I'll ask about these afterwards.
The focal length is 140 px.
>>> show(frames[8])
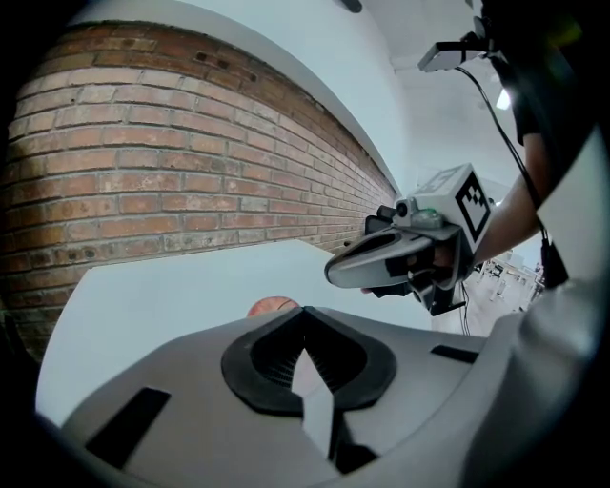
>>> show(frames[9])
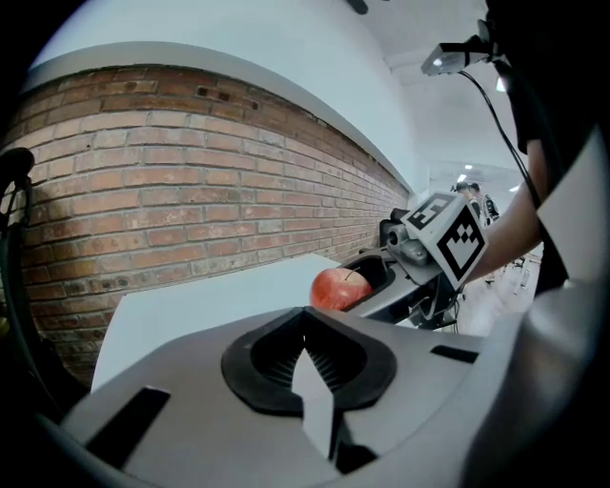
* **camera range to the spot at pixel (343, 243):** 0.973m
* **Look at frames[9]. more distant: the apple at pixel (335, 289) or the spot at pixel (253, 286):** the spot at pixel (253, 286)
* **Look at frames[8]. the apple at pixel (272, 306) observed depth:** 0.159m
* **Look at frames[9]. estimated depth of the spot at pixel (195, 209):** 0.365m
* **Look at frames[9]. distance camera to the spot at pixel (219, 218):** 0.422m
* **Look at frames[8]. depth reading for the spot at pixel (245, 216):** 0.488m
